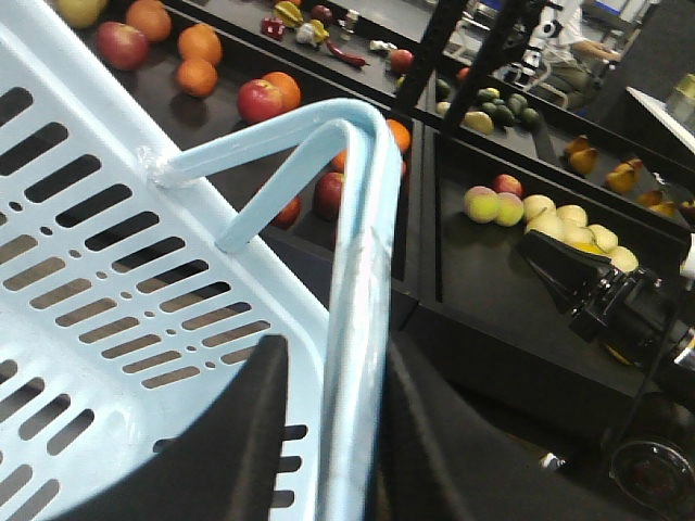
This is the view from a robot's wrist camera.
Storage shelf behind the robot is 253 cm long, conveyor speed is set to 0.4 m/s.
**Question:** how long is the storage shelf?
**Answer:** 253 cm

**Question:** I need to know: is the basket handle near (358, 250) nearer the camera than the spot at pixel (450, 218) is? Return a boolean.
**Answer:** true

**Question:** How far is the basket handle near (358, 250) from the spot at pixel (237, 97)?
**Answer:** 101.1 cm

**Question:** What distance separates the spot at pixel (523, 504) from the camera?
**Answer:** 7.0 cm

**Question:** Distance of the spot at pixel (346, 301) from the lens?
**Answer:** 11.5 cm

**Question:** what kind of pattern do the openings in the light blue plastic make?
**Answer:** They're rows of elongated, rounded slots.

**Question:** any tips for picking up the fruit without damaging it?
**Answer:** Grip it gently around the sides and don't squeeze hard, since it can bruise.

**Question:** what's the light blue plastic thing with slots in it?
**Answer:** A plastic basket

